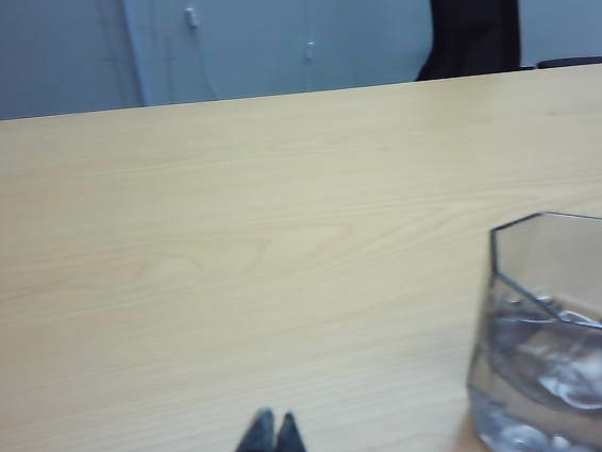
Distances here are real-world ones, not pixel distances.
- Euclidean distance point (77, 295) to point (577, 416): 30.8 cm
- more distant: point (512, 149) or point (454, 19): Point (454, 19)
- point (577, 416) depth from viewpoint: 18.7 cm
